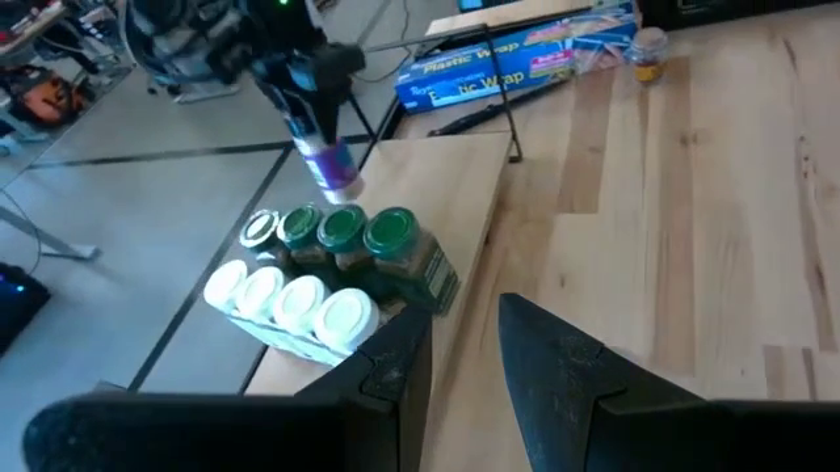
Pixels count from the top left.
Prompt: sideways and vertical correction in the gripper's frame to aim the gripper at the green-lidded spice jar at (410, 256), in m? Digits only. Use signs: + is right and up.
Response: (-0.021, -0.070)

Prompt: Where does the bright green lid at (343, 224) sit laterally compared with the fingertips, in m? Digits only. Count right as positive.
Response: -0.077

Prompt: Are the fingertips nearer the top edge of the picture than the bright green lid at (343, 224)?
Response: no

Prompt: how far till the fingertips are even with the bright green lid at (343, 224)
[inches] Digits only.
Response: 9.4

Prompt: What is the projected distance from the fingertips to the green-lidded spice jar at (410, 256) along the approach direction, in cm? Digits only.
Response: 20.9

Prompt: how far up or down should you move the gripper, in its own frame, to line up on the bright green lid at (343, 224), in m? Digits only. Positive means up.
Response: -0.054

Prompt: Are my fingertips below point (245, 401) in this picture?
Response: no

